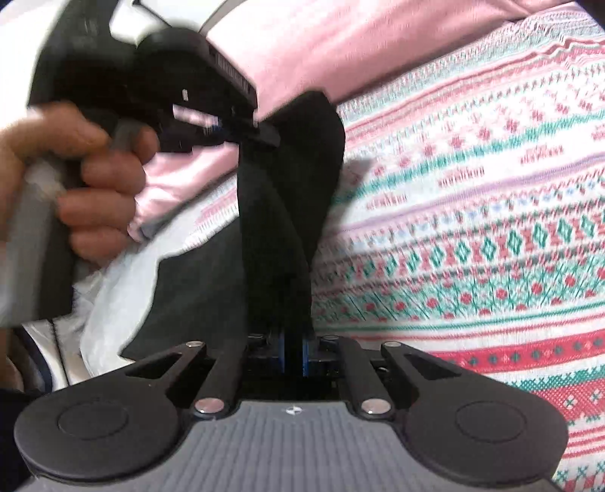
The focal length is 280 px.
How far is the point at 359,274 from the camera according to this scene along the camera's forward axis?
8.76 inches

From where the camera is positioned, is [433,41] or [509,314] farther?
[433,41]

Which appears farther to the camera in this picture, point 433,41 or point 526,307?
point 433,41

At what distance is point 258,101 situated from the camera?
44.2cm

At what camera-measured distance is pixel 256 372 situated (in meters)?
0.094

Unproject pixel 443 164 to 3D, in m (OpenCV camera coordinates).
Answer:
(0.122, -0.075, 0.199)

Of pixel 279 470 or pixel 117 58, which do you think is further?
pixel 117 58

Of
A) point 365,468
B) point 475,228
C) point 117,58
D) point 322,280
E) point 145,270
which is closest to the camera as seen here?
point 365,468

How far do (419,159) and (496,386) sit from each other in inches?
8.29

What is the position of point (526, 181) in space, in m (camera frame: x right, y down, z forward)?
(0.165, -0.053, 0.145)

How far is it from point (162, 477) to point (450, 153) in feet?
0.835

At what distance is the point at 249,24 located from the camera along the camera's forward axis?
399 millimetres

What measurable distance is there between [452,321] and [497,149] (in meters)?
0.137

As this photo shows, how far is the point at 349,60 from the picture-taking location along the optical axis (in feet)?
1.106

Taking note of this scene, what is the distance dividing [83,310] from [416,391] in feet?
4.255

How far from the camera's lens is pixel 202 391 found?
0.202 ft

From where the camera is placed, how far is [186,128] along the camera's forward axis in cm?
16.5

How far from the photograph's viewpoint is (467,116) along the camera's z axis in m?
0.196

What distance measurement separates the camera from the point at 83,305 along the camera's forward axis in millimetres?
948

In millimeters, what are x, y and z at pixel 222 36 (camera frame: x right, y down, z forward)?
(-151, -457, 439)

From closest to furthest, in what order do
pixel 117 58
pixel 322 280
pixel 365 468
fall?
pixel 365 468, pixel 117 58, pixel 322 280

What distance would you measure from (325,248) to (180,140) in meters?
0.154

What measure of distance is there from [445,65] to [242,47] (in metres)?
0.362
